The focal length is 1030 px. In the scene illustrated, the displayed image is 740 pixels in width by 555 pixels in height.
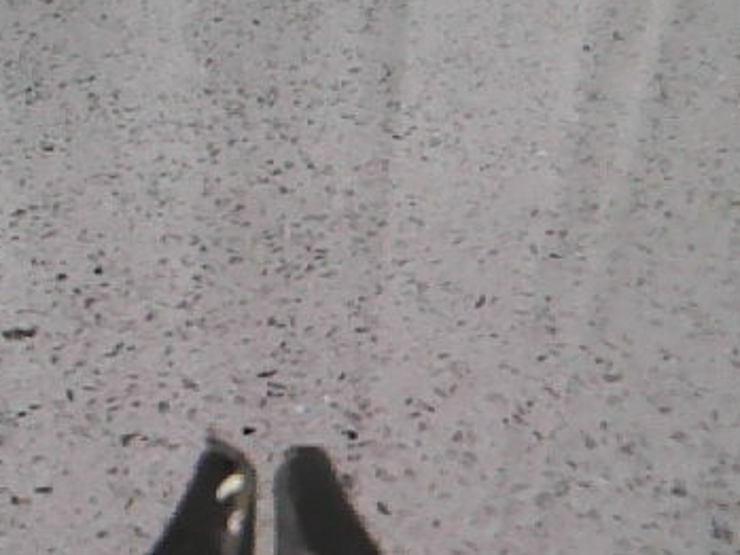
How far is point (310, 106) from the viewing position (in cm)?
27.5

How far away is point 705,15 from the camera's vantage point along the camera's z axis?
0.336 m

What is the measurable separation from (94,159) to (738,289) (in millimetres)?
148

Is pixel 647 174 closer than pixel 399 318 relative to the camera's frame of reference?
No

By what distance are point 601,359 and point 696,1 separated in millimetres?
184

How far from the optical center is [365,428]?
0.612ft

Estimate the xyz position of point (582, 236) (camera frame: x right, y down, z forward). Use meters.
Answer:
(0.047, -0.009, 0.237)

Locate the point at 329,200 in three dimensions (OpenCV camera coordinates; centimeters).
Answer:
(-0.9, -1.8, 24.1)

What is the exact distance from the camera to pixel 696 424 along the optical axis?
19.5cm

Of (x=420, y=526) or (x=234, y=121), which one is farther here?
(x=234, y=121)

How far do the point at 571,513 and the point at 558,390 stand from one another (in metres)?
0.029

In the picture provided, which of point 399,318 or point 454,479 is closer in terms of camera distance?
point 454,479

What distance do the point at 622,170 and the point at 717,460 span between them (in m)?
0.092

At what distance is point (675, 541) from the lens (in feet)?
0.570

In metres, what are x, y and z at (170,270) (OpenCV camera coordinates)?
(-0.042, -0.002, 0.216)

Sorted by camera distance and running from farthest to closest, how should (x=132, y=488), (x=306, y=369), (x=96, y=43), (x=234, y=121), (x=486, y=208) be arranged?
(x=96, y=43) → (x=234, y=121) → (x=486, y=208) → (x=306, y=369) → (x=132, y=488)

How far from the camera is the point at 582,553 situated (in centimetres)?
17.0

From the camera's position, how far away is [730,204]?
25.2 centimetres

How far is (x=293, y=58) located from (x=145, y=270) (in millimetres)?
105

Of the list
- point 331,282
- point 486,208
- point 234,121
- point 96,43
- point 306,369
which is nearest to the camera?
point 306,369

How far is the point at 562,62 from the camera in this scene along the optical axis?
1.000 feet

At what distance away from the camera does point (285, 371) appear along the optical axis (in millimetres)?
196
